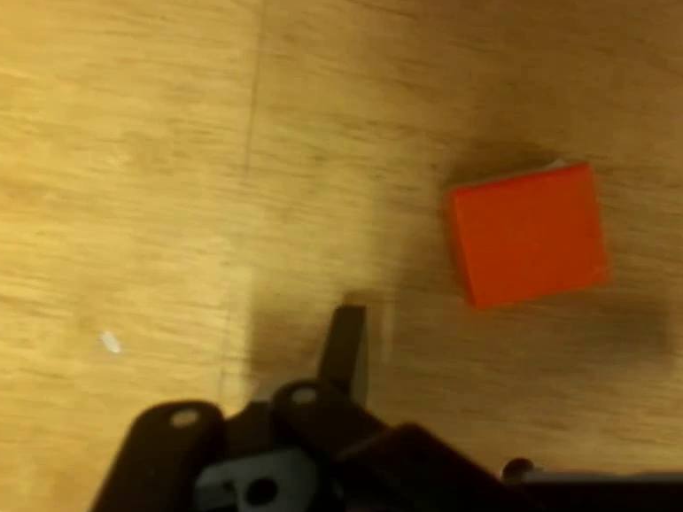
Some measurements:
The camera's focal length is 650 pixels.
**Question:** Depth of the spot at column 652, row 446 from the viewer in inches? Digits only.
**Answer:** 6.4

**Question:** Find the depth of the red block seen at column 530, row 238. (Unit: inches) Digits only.
**Answer:** 5.5

**Question:** Camera distance of the spot at column 383, row 18 in inches? Digits only.
**Answer:** 6.1

